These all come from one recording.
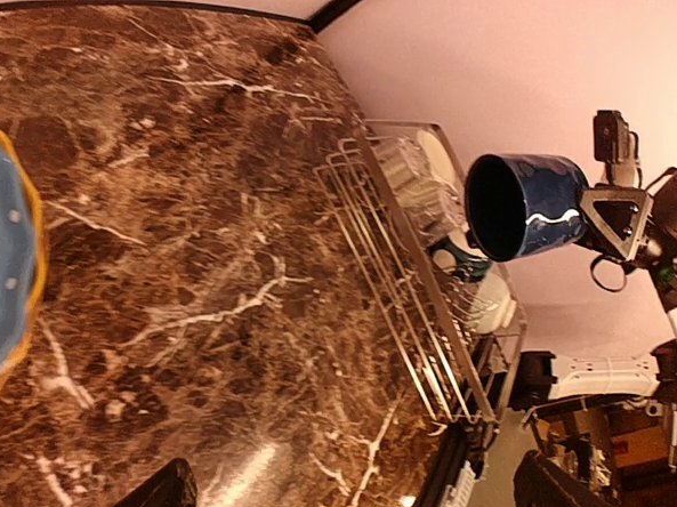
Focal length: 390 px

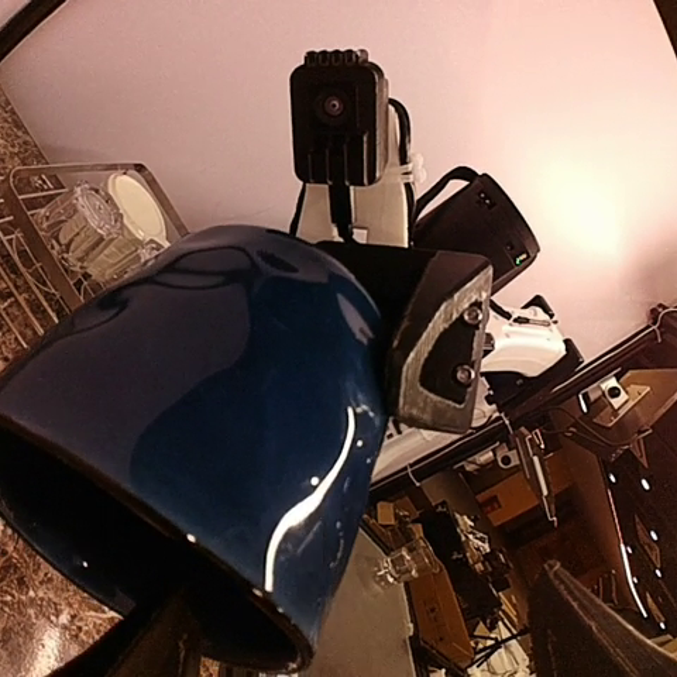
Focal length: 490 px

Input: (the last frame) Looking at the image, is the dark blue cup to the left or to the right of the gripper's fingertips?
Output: left
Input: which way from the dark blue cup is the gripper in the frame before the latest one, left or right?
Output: left
